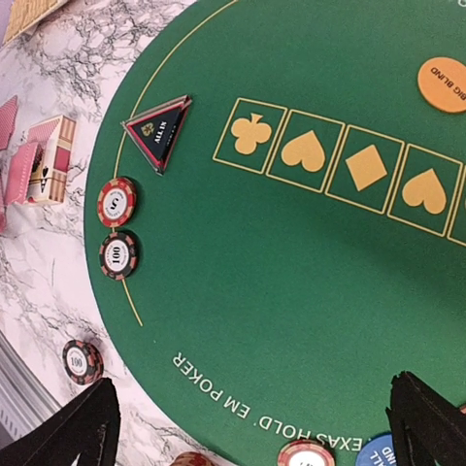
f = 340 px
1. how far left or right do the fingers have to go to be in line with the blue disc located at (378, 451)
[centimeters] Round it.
Roughly 9 cm right for the blue disc located at (378, 451).
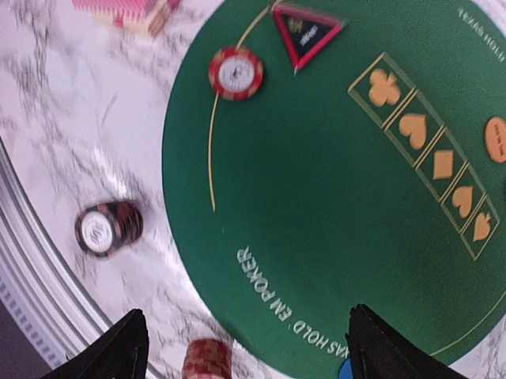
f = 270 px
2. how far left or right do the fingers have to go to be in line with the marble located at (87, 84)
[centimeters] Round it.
Roughly 14 cm left for the marble located at (87, 84).
